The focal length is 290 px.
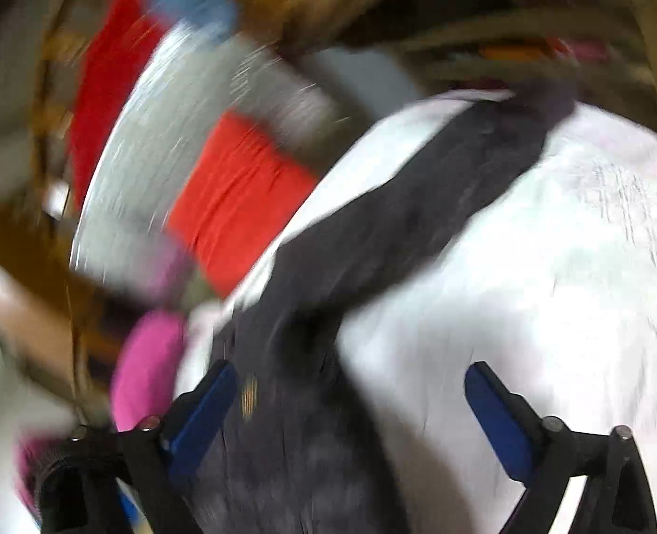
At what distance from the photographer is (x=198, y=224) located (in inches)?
28.90

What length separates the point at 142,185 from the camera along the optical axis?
2.428ft

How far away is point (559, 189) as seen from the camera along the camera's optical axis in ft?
0.45

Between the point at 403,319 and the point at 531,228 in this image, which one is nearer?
the point at 531,228

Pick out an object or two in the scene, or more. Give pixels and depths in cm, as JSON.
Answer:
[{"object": "bedcover", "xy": [578, 276], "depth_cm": 11.0}]

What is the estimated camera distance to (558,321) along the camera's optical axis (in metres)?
0.11

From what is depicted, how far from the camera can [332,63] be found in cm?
69.2

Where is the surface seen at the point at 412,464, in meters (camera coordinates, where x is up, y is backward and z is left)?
(-0.116, -0.136, -0.048)

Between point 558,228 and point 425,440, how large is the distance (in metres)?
0.15

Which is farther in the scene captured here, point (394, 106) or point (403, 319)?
point (394, 106)

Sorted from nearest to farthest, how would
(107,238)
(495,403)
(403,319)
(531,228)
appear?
(495,403) < (531,228) < (403,319) < (107,238)

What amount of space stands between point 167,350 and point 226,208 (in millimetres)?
365

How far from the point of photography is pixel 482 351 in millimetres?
141

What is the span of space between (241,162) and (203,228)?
0.20m

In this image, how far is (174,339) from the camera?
23.45 inches

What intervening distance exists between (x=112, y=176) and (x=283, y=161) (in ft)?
1.86

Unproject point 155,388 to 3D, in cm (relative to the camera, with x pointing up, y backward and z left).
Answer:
(-26.9, -53.4, 40.1)

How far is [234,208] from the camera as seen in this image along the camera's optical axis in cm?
66.9
